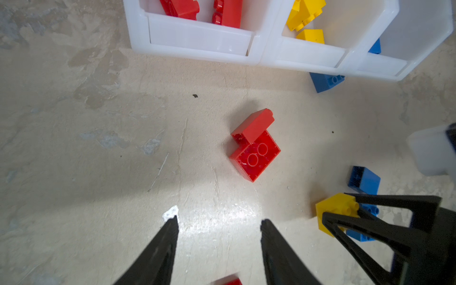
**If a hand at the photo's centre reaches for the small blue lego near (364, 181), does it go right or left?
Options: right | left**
right

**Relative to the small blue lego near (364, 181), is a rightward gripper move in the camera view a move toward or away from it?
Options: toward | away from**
toward

